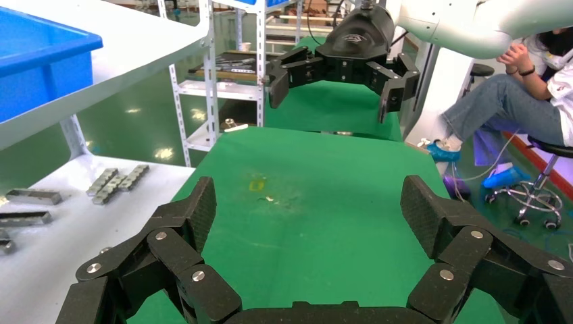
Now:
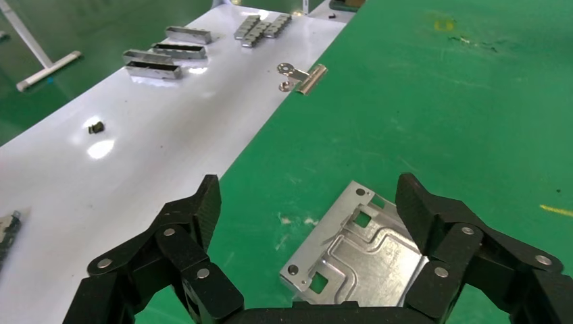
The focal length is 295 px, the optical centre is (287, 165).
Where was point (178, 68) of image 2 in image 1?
[9, 243]
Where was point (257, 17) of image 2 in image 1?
[113, 170]
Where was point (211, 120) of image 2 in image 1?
[39, 302]
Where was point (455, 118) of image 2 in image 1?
[246, 285]
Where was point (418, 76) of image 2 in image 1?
[225, 244]
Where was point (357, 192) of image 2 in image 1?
out of view
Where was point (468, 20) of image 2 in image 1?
[276, 178]
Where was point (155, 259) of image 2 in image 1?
on the gripper
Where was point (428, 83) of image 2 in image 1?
[231, 250]
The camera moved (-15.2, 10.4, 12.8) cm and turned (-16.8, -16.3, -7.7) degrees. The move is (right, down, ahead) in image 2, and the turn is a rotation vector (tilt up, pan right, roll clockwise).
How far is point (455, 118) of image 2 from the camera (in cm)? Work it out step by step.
In image 1: (246, 285)
Lens distortion: small
With the camera's turn undone = (246, 285) rotated by (16.8, 16.3, 7.7) degrees = (322, 191)
Disparity in x = 322 - 455 = -133 px
Pixels from centre = 322 - 287 = 35 px
Depth = (focal length * move right - pixels from centre * move ahead) / disparity = (295 * (-15.2) - 35 * 12.8) / (-133) = (-4484 - 448) / (-133) = -4932 / (-133) = 37.1 cm
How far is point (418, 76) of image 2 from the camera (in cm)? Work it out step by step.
In image 1: (225, 244)
Lens distortion: small
With the camera's turn undone = (225, 244) rotated by (16.8, 16.3, 7.7) degrees = (307, 152)
Disparity in x = 307 - 418 = -111 px
Pixels from centre = 307 - 287 = 20 px
Depth = (focal length * move right - pixels from centre * move ahead) / disparity = (295 * (-15.2) - 20 * 12.8) / (-111) = (-4484 - 256) / (-111) = -4740 / (-111) = 42.7 cm
